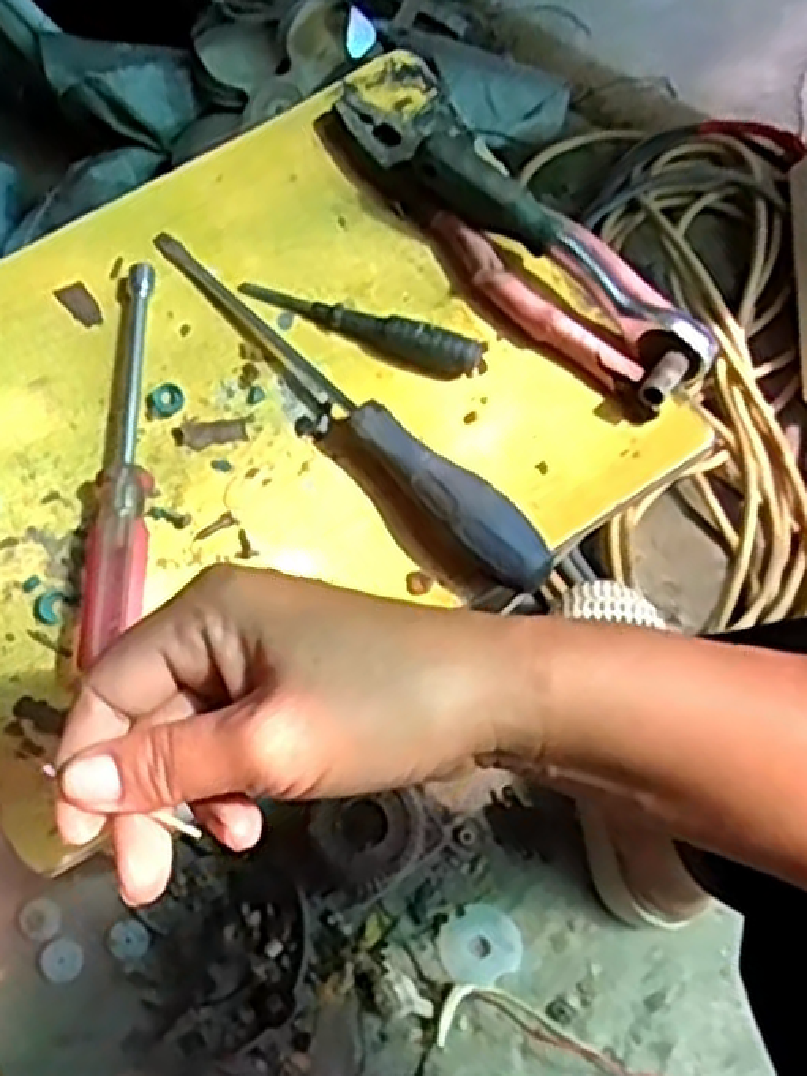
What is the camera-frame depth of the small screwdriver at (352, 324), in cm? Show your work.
Edge pixels: (238, 285), (484, 367)
Physical size parallel to the image plane: about 11.2 cm
Apparent size = sqrt((484 - 238)^2 + (367 - 285)^2) = 259 px
Focal length: about 1110 px
Distance = focal length * physical size / apparent size = 1110 * 11.2 / 259 = 48.0 cm
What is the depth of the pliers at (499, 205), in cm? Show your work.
Edge pixels: (347, 86), (676, 389)
Physical size parallel to the image plane: about 19.3 cm
Apparent size = sqrt((676 - 347)^2 + (389 - 86)^2) = 447 px
Distance = focal length * physical size / apparent size = 1110 * 19.3 / 447 = 47.9 cm
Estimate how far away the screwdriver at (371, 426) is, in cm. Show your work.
Edge pixels: (169, 234), (526, 591)
Physical size parallel to the image plane: about 20.6 cm
Apparent size = sqrt((526 - 169)^2 + (591 - 234)^2) = 505 px
Distance = focal length * physical size / apparent size = 1110 * 20.6 / 505 = 45.3 cm
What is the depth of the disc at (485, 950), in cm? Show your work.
Edge pixels: (436, 946), (523, 946)
Physical size parallel to the image plane: about 6.4 cm
Apparent size = 523 - 436 = 87 px
Distance = focal length * physical size / apparent size = 1110 * 6.4 / 87 = 81.7 cm
